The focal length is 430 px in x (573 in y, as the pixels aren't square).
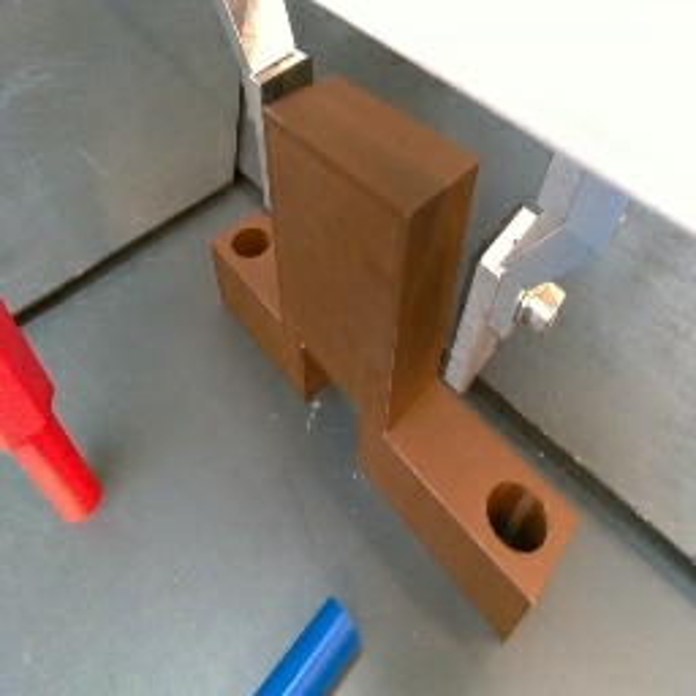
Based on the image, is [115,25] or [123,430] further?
[115,25]

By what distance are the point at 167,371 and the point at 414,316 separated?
0.135 metres

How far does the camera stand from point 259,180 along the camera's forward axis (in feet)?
0.916

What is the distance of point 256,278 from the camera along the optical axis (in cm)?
19.7

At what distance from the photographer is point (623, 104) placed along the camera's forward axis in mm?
59

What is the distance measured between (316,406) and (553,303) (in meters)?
0.114

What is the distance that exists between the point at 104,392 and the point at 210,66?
0.173m

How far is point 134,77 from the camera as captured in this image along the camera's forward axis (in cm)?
25.1

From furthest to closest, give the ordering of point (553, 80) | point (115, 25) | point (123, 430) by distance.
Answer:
point (115, 25), point (123, 430), point (553, 80)

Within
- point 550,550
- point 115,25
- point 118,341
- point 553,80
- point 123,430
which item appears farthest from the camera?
point 115,25

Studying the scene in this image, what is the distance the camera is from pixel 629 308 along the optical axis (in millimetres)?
167

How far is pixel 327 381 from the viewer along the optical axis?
20.5cm

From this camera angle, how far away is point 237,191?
11.39 inches

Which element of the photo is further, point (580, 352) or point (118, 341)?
point (118, 341)

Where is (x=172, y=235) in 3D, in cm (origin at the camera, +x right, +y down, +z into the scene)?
(-10.4, -5.4, 26.5)

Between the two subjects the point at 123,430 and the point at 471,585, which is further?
the point at 123,430

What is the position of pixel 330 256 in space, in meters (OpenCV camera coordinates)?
(-0.003, -0.022, 0.135)

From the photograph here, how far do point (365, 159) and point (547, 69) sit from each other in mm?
57

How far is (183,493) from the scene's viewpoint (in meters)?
0.175

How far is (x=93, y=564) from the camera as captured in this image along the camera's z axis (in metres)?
0.159

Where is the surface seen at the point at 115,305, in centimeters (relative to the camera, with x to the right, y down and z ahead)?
(-12.3, -1.9, 23.2)

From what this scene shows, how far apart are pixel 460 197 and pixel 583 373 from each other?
96 mm

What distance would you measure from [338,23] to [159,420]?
0.650ft
